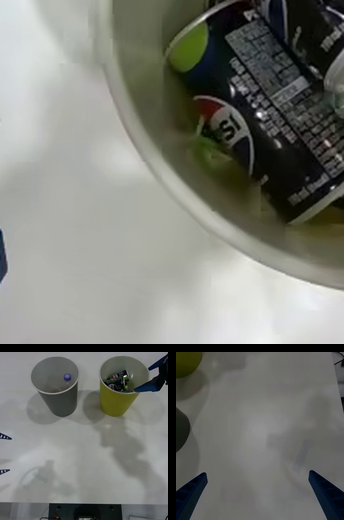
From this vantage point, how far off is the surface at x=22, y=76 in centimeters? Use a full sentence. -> From the viewpoint of this photo, the surface at x=22, y=76 is 44.9 centimeters away.
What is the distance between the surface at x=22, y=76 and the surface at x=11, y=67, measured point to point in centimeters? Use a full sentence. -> Going straight from the surface at x=22, y=76 to the surface at x=11, y=67 covers 1.1 centimeters.
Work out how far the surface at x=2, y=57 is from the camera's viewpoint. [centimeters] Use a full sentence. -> From the viewpoint of this photo, the surface at x=2, y=57 is 45.1 centimeters away.
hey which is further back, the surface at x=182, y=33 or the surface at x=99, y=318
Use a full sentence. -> Depth comparison of the surface at x=182, y=33 and the surface at x=99, y=318: the farther is the surface at x=99, y=318.
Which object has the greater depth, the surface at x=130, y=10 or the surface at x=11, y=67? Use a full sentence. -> Between the surface at x=11, y=67 and the surface at x=130, y=10, the one that lies farther from the camera is the surface at x=11, y=67.
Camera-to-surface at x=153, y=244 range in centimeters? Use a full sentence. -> The surface at x=153, y=244 appears at a camera distance of 43.4 centimeters.
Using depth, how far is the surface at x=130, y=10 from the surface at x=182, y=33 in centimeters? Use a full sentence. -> Measured point to point, the surface at x=130, y=10 and the surface at x=182, y=33 are 4.9 centimeters apart.
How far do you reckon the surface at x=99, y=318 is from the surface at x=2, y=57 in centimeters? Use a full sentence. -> The distance from the surface at x=99, y=318 to the surface at x=2, y=57 is 19.7 centimeters.
